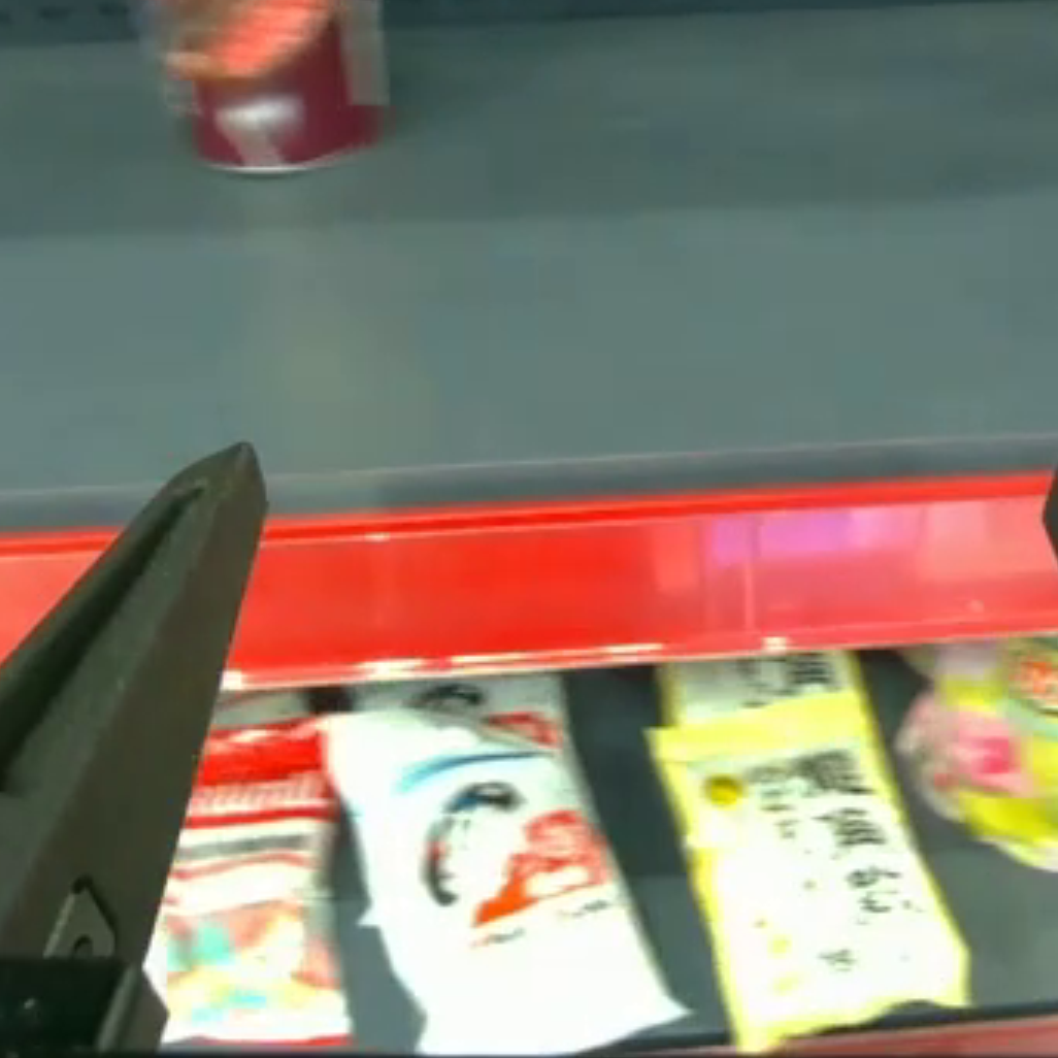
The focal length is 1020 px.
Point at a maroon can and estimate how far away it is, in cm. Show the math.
Pixel: (261, 23)
Opposite edges: (159, 64), (382, 64)
Span in the image = 382 − 159 = 223 px
True span ≈ 7.2 cm
Depth = focal length × true span / span in the image = 1020 × 7.2 / 223 = 32.9 cm
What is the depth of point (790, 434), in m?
0.236
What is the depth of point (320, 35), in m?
0.315
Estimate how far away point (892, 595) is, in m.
0.232
